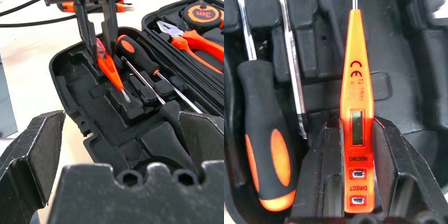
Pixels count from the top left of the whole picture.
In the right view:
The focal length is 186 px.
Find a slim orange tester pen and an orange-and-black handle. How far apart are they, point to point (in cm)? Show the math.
Slim orange tester pen: at (354, 107), depth ~ 9.0 cm
Orange-and-black handle: at (266, 154), depth ~ 9.6 cm
Offset in the image plane ~ 5.2 cm
Depth offset = 9.6 - 9.0 = 0.6 cm
Straight-line distance = sqrt(offset in the image plane**2 + depth offset**2) = sqrt(5.2**2 + 0.6**2) = 5.2 cm
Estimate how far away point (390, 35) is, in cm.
12.5
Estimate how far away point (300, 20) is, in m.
0.10
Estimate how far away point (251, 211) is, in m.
0.10
